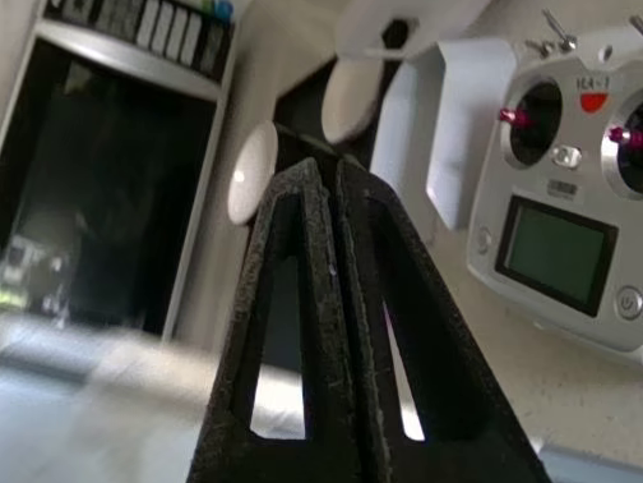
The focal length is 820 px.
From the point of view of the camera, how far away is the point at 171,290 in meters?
1.027

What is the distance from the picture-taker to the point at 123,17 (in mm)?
1066

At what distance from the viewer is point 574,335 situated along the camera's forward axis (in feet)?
1.431

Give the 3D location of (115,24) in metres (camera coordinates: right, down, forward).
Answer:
(-0.272, -0.285, 1.060)

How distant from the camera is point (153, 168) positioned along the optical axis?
3.468 ft

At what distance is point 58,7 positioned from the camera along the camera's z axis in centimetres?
102.3

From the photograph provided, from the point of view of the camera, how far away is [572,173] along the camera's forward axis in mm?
458

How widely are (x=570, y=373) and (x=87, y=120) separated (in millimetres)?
730

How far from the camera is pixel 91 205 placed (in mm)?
1003

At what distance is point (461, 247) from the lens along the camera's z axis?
59.9 cm

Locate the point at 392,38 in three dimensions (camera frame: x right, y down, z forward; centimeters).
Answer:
(5.7, -16.8, 68.5)

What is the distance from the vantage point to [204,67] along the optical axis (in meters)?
1.116

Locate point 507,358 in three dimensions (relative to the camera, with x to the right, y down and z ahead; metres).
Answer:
(0.115, 0.072, 0.534)

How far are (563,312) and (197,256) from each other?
2.206 feet
